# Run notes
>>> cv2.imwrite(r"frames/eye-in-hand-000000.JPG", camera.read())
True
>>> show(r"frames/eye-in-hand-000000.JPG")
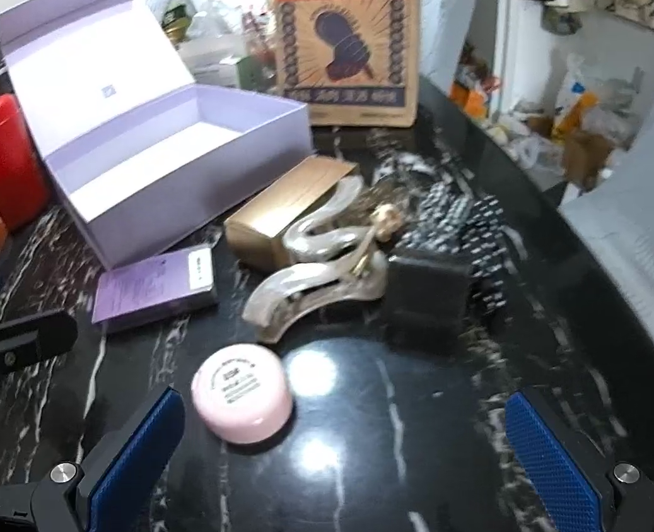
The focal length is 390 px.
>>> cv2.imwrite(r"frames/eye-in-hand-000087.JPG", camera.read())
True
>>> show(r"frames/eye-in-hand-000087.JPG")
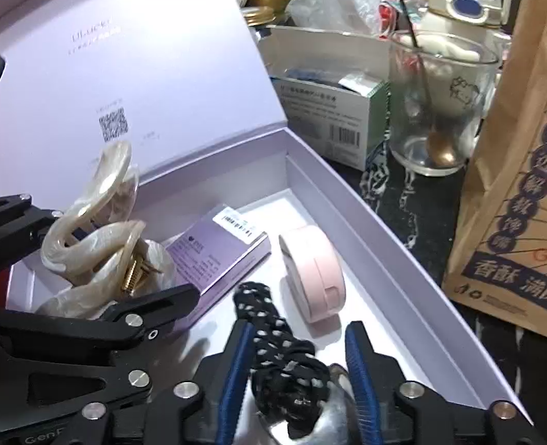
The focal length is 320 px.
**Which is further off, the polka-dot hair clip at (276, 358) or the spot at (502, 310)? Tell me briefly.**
Farther: the spot at (502, 310)

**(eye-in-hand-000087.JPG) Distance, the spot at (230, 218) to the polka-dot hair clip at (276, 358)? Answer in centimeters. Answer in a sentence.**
That's roughly 11.2 cm.

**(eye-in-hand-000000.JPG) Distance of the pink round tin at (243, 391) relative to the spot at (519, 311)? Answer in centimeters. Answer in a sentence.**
They're about 16.7 cm apart.

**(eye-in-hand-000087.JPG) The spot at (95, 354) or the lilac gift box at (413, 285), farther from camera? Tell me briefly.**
the lilac gift box at (413, 285)

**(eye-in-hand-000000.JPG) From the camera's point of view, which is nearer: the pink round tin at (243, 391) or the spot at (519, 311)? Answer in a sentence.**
The pink round tin at (243, 391) is closer to the camera.

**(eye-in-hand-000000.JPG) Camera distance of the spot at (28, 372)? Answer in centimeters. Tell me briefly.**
Close to 21.3 cm.

